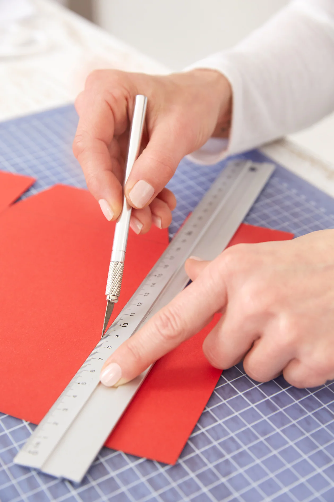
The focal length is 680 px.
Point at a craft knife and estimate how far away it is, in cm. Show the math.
Position in the image: (126, 213)
Edge pixels: (102, 335), (140, 94)
Size in the image = sqrt((140 - 102)**2 + (335 - 94)**2) = 244 px
Real size ~ 15.1 cm
Distance = focal length * real size / size in the image = 680 * 15.1 / 244 = 42.1 cm
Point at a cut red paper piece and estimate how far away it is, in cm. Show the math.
Position in the image: (176, 388)
Edge pixels: (138, 454), (266, 229)
Size in the image = sqrt((266 - 138)**2 + (454 - 229)**2) = 259 px
Real size ~ 13.7 cm
Distance = focal length * real size / size in the image = 680 * 13.7 / 259 = 36.0 cm
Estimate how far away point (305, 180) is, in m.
0.551
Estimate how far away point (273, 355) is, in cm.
35.7
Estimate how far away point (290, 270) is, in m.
0.358
